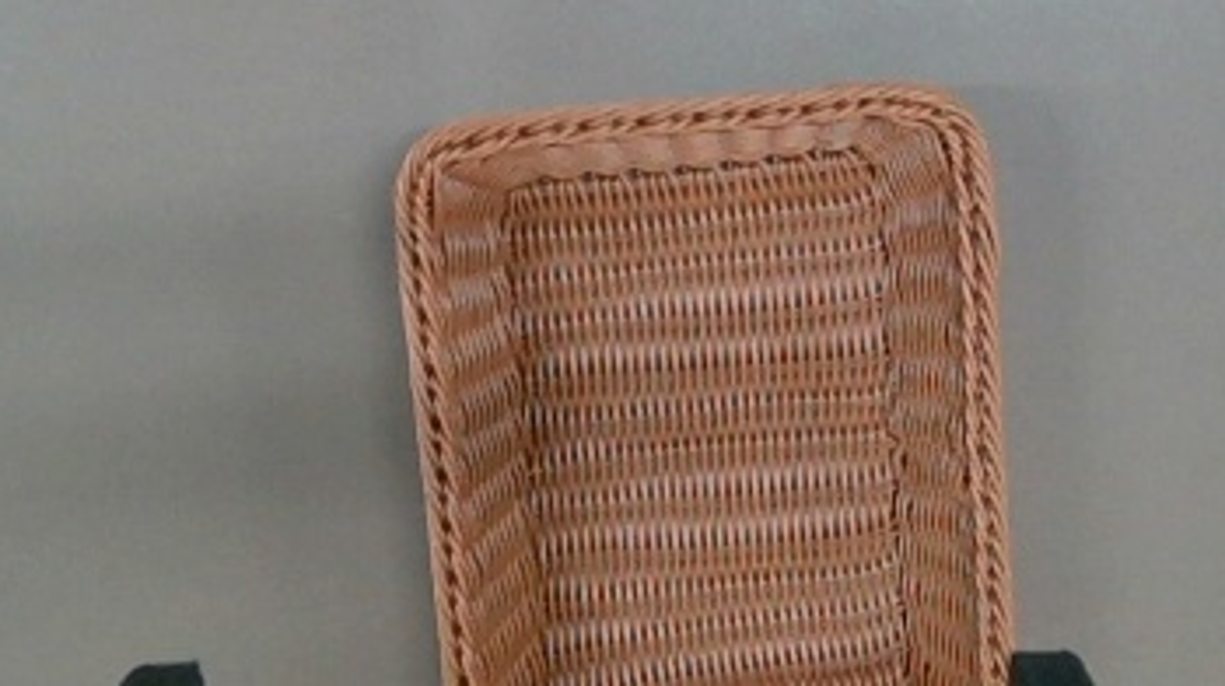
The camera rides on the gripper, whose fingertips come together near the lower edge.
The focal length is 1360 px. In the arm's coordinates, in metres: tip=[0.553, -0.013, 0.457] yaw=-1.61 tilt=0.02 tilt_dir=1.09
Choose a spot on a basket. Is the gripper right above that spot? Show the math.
Basket: at (705, 320)
Going straight down, the gripper lands at: (686, 214)
Gap right in the picture ≈ 0.008 m
Gap up in the picture ≈ -0.049 m
Picture right, in the arm's axes = (cos(yaw), sin(yaw)) = (cos(-1.61), sin(-1.61)) = (-0.039, -0.999)
Picture up, in the arm's axes = (-sin(yaw), cos(yaw)) = (0.999, -0.039)
Move = gap right × picture right + gap up × picture up = 0.008 × (-0.039, -0.999) + (-0.049) × (0.999, -0.039) = (-0.049, -0.006) m
Target = tip + move = (0.553, -0.013) + (-0.049, -0.006) = (0.504, -0.019) m
Length of the move = √((-0.049)² + (-0.006)²) = 0.049 m
Lined up (within 0.02 m)? 0.049 ≥ 0.02, so no
